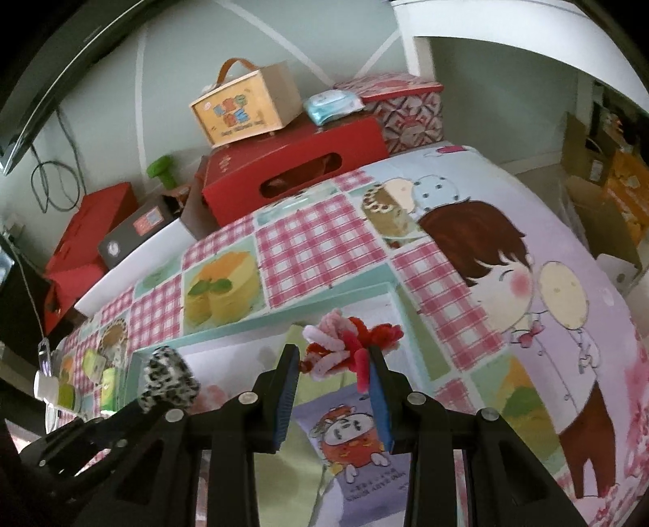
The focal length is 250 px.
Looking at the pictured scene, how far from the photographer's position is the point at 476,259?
0.649 ft

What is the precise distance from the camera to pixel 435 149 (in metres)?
0.324

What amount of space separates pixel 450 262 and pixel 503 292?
0.058 metres

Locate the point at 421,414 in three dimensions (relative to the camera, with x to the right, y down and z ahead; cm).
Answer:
(3.0, 4.2, 7.0)

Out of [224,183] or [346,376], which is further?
[224,183]

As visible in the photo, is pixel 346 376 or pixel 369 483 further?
pixel 346 376

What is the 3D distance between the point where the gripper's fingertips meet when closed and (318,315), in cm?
7.4

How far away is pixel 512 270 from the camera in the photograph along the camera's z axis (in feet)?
0.580

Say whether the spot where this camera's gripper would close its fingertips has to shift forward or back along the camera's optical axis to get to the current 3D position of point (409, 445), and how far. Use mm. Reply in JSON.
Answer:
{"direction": "back", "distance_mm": 63}

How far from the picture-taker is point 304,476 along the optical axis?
0.452 ft

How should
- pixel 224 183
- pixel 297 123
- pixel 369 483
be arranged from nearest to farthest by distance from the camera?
pixel 369 483 < pixel 224 183 < pixel 297 123

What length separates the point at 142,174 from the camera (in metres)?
0.489

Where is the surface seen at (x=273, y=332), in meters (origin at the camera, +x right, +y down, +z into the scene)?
(-0.048, 0.040, 0.210)

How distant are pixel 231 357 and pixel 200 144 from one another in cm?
57.0

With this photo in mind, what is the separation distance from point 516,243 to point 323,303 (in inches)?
7.56

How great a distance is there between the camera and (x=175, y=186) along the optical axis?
1.738ft

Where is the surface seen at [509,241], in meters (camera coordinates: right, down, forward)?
(0.174, -0.043, 0.191)

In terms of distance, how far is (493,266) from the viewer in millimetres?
187

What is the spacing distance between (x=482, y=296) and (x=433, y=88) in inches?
18.13

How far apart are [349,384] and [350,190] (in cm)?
23.4

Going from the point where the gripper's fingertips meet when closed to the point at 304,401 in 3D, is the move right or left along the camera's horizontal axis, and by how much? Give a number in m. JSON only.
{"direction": "left", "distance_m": 0.020}

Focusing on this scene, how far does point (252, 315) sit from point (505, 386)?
23.0 centimetres

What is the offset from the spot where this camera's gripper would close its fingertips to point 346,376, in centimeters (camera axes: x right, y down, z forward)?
(1.2, 3.1, 4.8)

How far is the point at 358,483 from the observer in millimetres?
113

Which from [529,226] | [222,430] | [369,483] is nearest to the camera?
[222,430]

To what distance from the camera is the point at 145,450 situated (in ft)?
0.152

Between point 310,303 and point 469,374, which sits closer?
point 469,374
